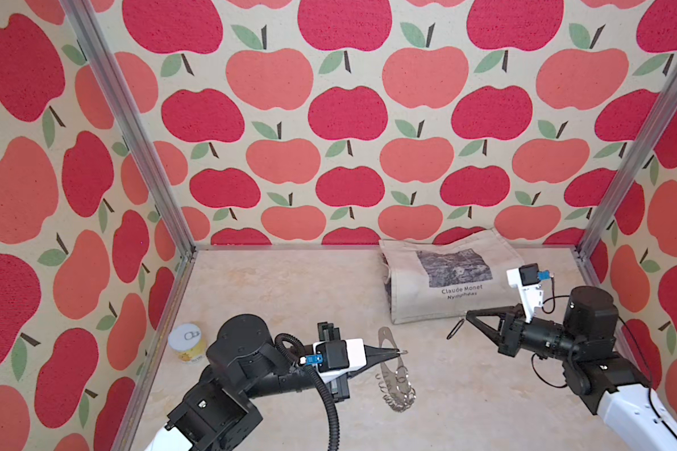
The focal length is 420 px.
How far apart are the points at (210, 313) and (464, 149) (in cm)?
78.4
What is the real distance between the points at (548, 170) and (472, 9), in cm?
44.5
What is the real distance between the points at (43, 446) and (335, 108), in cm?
88.6
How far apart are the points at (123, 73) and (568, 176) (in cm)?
109.1
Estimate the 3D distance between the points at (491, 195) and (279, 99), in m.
0.606
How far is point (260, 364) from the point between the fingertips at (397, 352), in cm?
18.3
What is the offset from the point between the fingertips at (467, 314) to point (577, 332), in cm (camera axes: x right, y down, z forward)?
13.2, 1.7, -12.7
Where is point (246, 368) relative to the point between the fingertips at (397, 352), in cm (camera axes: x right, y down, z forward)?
-17.6, 0.5, -8.6
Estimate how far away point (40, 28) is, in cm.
71.9
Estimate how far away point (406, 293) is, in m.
1.048
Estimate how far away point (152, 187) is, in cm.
108.9
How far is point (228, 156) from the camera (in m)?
1.056
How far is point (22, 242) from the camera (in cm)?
67.4
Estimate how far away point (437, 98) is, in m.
0.956
